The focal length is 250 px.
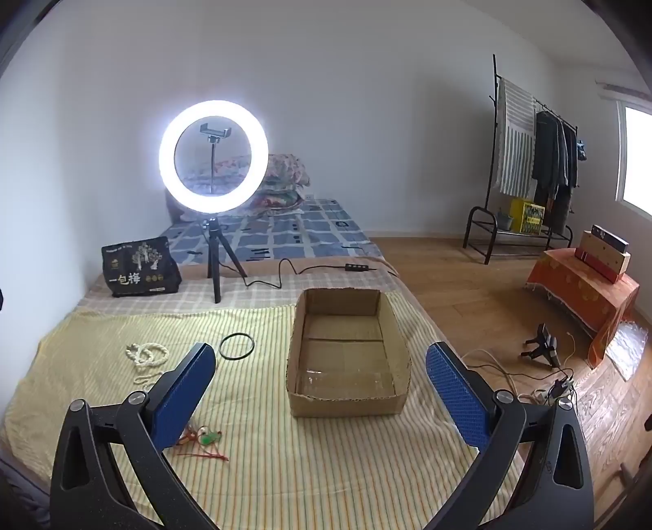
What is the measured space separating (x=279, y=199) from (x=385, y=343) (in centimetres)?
105.2

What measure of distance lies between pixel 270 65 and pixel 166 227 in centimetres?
129.2

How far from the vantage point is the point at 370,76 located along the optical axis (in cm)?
138.6

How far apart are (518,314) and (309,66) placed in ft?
6.718

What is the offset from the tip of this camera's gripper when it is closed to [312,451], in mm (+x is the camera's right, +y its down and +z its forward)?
(-13, 200, 139)

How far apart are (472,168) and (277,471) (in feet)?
7.713

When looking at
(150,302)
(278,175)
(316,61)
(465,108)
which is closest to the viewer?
(150,302)

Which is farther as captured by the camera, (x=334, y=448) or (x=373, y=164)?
(x=373, y=164)

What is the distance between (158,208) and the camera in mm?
1072

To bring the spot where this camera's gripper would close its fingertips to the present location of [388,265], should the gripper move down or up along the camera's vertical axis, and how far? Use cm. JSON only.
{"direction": "up", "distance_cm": 5.6}

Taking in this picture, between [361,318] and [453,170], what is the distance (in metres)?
1.866

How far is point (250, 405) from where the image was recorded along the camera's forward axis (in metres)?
0.331

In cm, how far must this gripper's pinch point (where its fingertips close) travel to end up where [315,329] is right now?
36.7

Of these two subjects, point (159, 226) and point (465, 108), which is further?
point (465, 108)

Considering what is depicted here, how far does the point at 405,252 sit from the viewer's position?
5.661 feet

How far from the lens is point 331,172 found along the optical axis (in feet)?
5.633

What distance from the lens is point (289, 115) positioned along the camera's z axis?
1489mm

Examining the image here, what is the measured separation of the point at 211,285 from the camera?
0.639 metres

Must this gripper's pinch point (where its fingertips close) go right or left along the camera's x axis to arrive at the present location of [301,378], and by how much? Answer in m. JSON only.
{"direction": "left", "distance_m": 0.032}

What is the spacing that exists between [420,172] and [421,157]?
124 mm

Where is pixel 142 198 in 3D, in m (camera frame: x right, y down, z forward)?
(-0.816, -0.331, 0.902)

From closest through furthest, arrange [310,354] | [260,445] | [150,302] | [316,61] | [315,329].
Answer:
1. [260,445]
2. [310,354]
3. [315,329]
4. [150,302]
5. [316,61]

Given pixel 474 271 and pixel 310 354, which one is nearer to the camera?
pixel 310 354

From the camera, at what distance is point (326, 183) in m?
1.751

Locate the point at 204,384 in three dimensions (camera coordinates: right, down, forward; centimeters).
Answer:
(-5.0, 4.8, 9.1)

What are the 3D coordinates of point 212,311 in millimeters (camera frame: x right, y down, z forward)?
(-246, 91, 524)

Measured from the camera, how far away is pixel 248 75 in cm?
129.7
